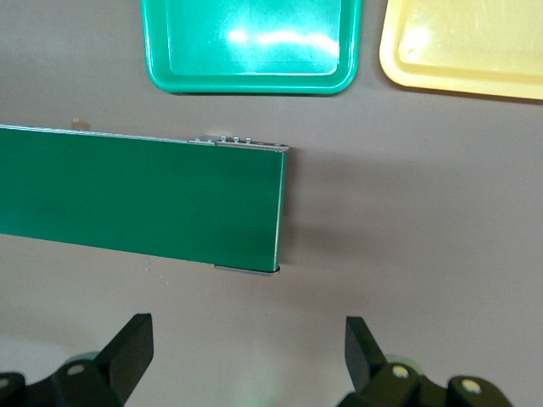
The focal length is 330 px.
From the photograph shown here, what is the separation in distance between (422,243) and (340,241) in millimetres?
107

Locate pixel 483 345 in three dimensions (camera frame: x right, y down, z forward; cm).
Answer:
(30.1, 20.2, 46.7)

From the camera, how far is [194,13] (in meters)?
0.396

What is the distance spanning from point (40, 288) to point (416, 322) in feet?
2.056

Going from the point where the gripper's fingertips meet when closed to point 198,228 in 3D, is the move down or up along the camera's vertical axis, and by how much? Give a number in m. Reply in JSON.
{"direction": "up", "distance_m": 0.031}

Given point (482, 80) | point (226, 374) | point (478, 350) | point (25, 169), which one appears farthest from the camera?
point (226, 374)

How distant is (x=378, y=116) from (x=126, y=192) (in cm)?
32.3

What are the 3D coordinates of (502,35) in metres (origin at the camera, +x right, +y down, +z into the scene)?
(0.247, -0.183, 0.351)

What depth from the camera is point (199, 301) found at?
526mm

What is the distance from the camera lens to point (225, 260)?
412mm

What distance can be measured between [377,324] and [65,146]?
0.487 meters

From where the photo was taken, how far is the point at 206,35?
401 mm

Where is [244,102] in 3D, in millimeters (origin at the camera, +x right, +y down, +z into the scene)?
(-37, -132, 419)

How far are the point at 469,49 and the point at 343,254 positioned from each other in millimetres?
288

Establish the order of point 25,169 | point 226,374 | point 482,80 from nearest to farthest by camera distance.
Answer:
point 482,80 < point 25,169 < point 226,374

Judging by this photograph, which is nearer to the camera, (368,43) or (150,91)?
(368,43)

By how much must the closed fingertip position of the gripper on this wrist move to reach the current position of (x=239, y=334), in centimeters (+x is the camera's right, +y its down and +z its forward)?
(-4.4, 15.1, 36.8)

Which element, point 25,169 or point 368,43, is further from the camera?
point 25,169

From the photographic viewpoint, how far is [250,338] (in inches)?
20.92

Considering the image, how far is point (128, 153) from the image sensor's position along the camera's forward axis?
391 millimetres

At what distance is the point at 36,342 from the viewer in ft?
2.022

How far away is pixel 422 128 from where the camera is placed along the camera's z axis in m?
0.394

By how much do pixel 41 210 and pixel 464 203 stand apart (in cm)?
55.2

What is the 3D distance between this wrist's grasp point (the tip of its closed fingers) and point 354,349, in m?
0.054

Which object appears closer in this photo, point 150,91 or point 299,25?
point 299,25

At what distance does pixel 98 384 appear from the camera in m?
0.099

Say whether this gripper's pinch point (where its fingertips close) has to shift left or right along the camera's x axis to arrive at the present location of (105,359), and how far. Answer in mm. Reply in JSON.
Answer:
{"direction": "left", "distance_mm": 48}
